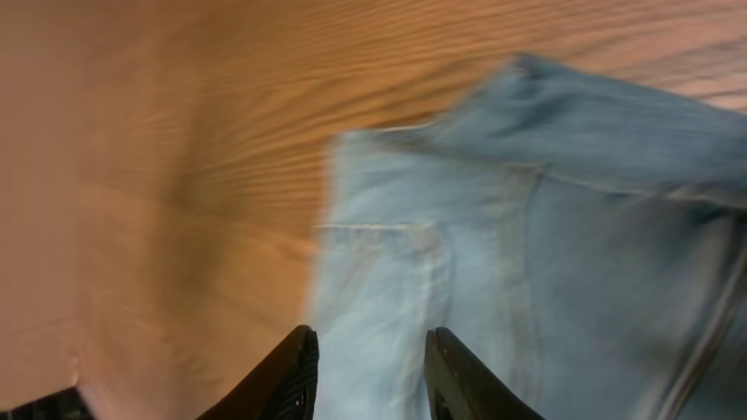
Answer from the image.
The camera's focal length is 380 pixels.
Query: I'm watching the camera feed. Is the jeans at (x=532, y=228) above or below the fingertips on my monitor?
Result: above
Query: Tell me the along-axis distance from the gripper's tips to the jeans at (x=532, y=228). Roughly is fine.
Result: 8 centimeters
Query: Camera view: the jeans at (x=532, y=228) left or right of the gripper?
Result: right
